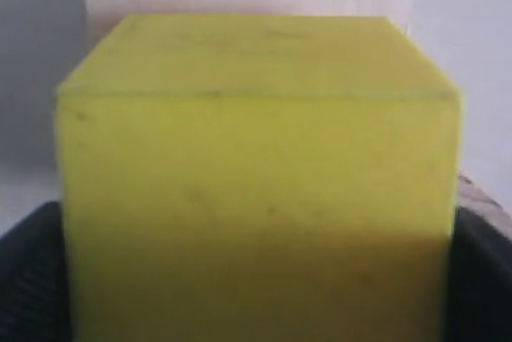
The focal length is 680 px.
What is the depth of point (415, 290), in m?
0.101
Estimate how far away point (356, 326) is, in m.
0.102
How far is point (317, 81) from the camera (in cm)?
10.0
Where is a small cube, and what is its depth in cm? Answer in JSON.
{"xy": [258, 165], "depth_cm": 9.5}
